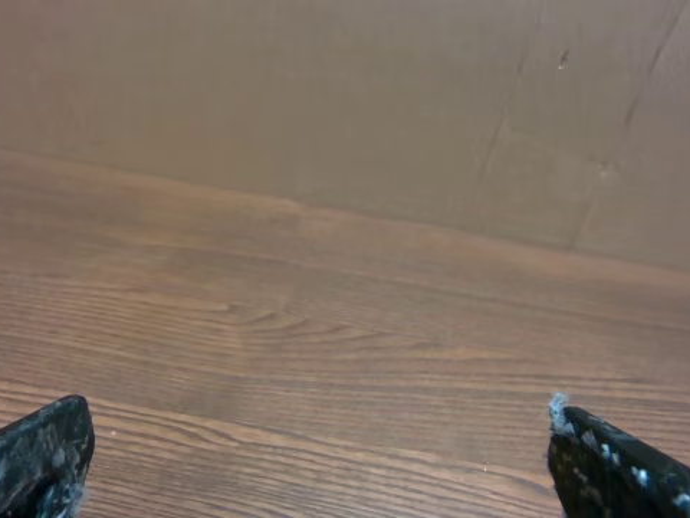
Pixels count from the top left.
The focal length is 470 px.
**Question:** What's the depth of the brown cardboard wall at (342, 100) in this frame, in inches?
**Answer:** 22.2

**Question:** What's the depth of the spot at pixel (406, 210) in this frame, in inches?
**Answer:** 24.7

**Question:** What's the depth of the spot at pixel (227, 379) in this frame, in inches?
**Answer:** 13.0

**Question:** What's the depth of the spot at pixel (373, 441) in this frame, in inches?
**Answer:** 12.1

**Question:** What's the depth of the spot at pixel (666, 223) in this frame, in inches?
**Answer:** 24.3

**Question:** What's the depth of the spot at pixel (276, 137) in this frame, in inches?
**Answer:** 23.2

